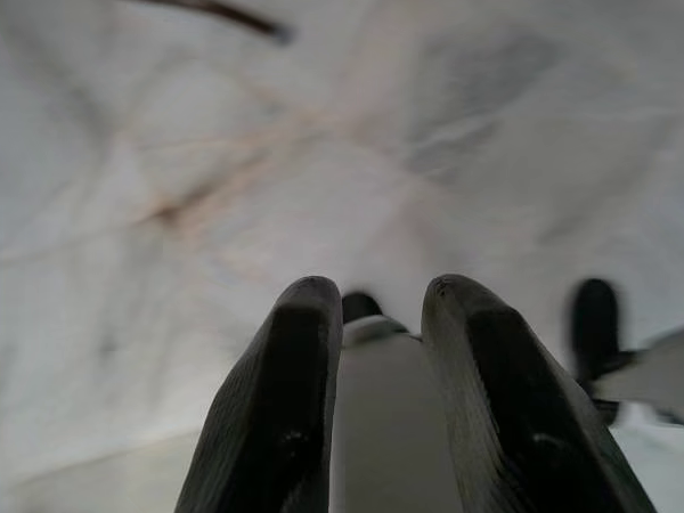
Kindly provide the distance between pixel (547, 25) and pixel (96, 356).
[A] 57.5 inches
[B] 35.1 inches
B
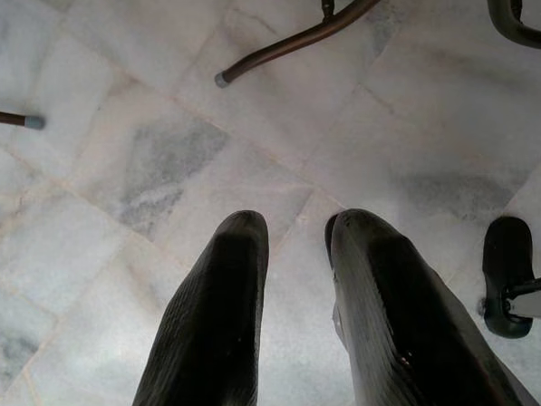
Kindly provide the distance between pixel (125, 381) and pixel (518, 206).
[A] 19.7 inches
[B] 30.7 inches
B
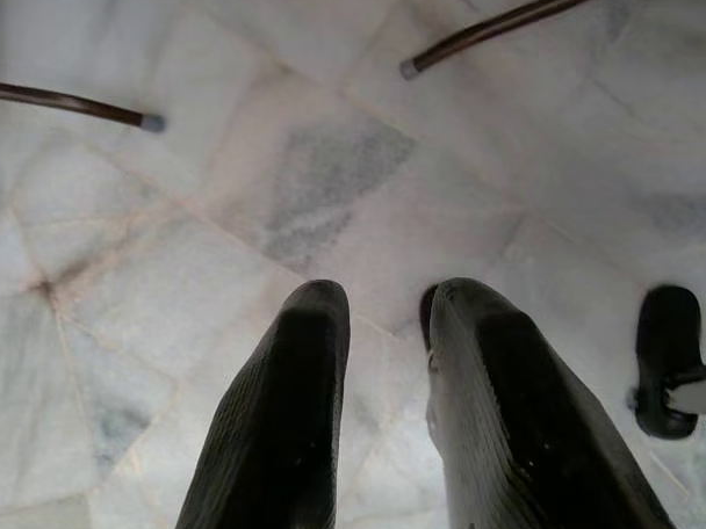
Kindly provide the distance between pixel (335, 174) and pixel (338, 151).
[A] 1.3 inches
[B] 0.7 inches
A
